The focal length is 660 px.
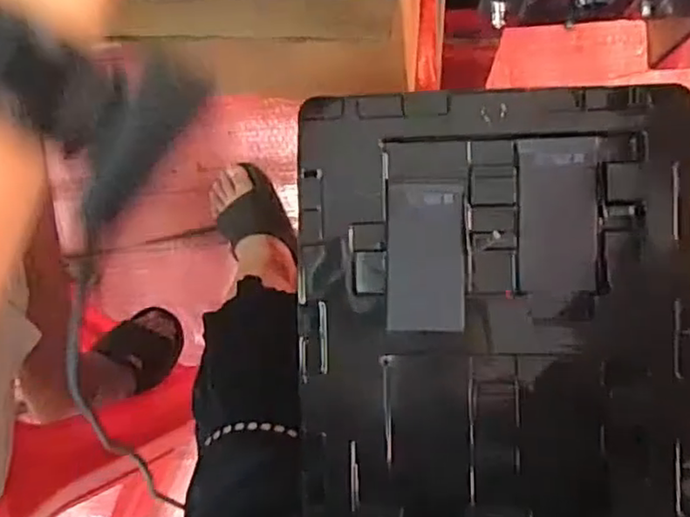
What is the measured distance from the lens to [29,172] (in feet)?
0.731

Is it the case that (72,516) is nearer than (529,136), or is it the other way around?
(529,136)

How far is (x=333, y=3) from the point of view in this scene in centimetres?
68.2

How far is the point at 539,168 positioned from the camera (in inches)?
14.74

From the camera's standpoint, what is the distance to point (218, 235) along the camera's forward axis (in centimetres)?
107.3

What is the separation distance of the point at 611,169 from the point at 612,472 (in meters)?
0.169

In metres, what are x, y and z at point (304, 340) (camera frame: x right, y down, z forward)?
(-0.024, 0.048, 0.387)

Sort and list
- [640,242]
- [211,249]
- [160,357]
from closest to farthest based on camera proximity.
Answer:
[640,242], [160,357], [211,249]

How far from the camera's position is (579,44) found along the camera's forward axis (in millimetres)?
954

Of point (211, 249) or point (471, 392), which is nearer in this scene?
point (471, 392)

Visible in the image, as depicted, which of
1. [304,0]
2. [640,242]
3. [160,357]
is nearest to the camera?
[640,242]

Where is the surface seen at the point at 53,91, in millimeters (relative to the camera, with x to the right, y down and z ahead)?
(-91, -52, 205)

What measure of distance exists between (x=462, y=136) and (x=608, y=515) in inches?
8.91

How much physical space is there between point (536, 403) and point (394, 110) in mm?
187

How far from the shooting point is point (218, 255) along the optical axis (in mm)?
1077

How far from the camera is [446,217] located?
375mm

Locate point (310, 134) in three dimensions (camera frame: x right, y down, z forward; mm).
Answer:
(-20, -72, 382)

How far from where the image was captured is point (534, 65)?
982mm

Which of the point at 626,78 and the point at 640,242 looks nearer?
the point at 640,242

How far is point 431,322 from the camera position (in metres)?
0.377

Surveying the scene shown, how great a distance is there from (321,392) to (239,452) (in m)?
0.207

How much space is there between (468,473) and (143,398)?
57.8 centimetres

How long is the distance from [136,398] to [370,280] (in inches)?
22.36
